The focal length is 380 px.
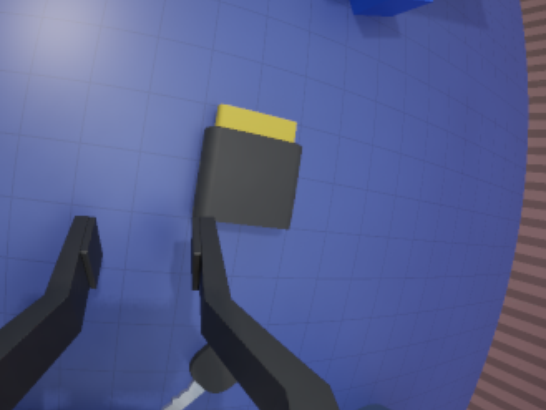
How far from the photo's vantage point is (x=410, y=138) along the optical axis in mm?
185

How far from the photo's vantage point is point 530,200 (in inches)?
17.24

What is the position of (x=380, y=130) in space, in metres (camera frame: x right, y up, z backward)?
(0.052, 0.034, -0.173)

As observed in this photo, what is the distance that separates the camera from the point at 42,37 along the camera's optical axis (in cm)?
9.8

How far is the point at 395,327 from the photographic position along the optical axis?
19.7 centimetres

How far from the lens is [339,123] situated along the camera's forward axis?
0.160m

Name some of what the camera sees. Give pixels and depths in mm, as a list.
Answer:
- key (201, 380): 138 mm
- plug (248, 170): 129 mm

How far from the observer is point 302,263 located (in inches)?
6.22

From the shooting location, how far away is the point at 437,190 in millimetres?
200

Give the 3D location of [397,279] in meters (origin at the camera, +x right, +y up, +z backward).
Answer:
(0.066, -0.038, -0.191)

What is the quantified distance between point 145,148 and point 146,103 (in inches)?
0.60

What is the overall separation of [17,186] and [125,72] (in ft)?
0.172

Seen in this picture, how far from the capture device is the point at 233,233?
0.140 metres
